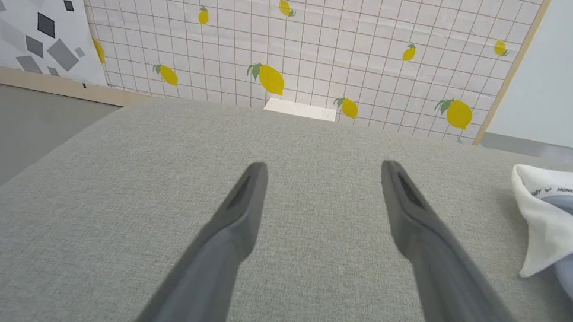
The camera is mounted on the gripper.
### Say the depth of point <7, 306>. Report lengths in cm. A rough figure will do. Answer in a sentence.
Point <7, 306> is at a depth of 18 cm.

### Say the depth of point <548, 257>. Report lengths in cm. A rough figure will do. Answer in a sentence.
Point <548, 257> is at a depth of 19 cm.

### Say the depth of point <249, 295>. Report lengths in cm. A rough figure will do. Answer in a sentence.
Point <249, 295> is at a depth of 19 cm.

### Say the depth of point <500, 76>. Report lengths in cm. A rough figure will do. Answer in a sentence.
Point <500, 76> is at a depth of 74 cm.

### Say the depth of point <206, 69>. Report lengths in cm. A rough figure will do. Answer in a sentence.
Point <206, 69> is at a depth of 91 cm.

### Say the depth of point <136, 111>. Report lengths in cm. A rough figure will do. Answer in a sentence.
Point <136, 111> is at a depth of 40 cm.

